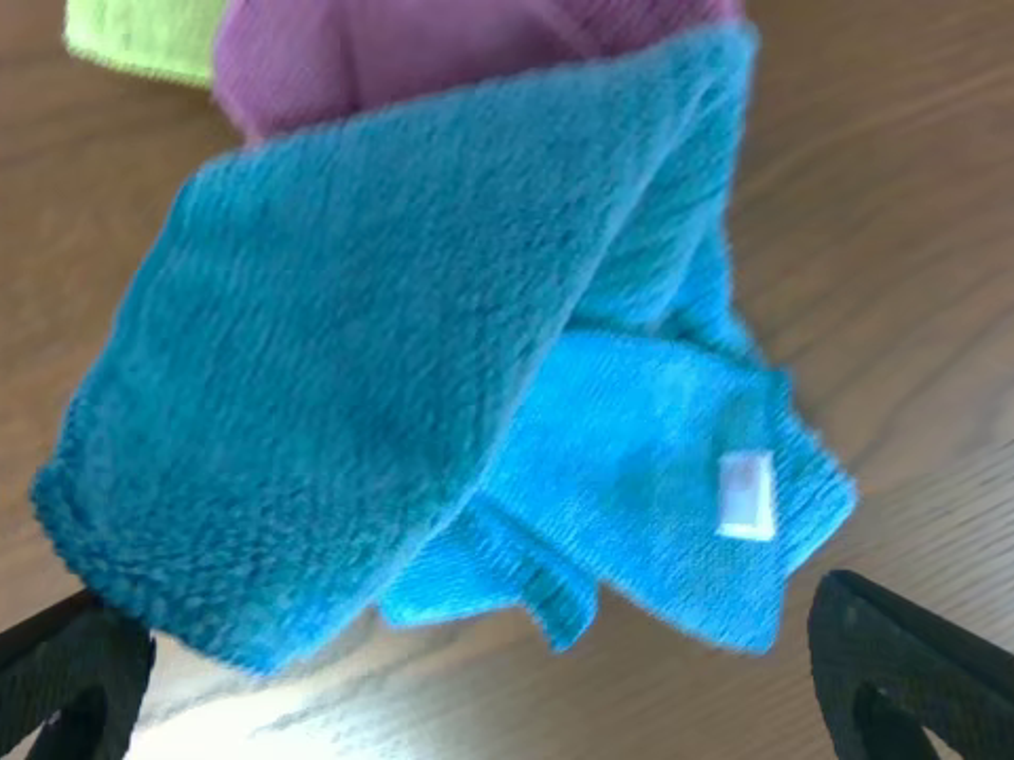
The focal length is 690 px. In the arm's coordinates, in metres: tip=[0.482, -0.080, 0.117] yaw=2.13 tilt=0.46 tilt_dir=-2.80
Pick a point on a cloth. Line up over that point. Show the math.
Cloth: pixel (328, 60)
Spot straight below the gripper: (428, 494)
Offset right in the picture ≈ -0.028 m
Offset up in the picture ≈ 0.117 m
Picture right, in the arm's axes = (cos(yaw), sin(yaw)) = (cos(2.13), sin(2.13)) = (-0.531, 0.848)
Picture up, in the arm's axes = (-sin(yaw), cos(yaw)) = (-0.848, -0.531)
Move = offset right · picture right + offset up · picture up = -0.028 · (-0.531, 0.848) + 0.117 · (-0.848, -0.531) = (-0.084, -0.086) m
New position = tip + move = (0.482, -0.080) + (-0.084, -0.086) = (0.398, -0.166) m
Length of the move = √((-0.084)² + (-0.086)²) = 0.120 m
Lined up before moving (within 0.02 m)? 0.120 ≥ 0.02, so no
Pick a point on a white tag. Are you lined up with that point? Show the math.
White tag: pixel (744, 465)
Spot straight below the gripper: (428, 494)
Offset right in the picture ≈ 0.089 m
Offset up in the picture ≈ 0.012 m
Picture right, in the arm's axes = (cos(yaw), sin(yaw)) = (cos(2.13), sin(2.13)) = (-0.531, 0.848)
Picture up, in the arm's axes = (-sin(yaw), cos(yaw)) = (-0.848, -0.531)
Move = offset right · picture right + offset up · picture up = 0.089 · (-0.531, 0.848) + 0.012 · (-0.848, -0.531) = (-0.057, 0.069) m
New position = tip + move = (0.482, -0.080) + (-0.057, 0.069) = (0.425, -0.011) m
Length of the move = √((-0.057)² + 0.069²) = 0.089 m
Lined up (within 0.02 m)? 0.089 ≥ 0.02, so no
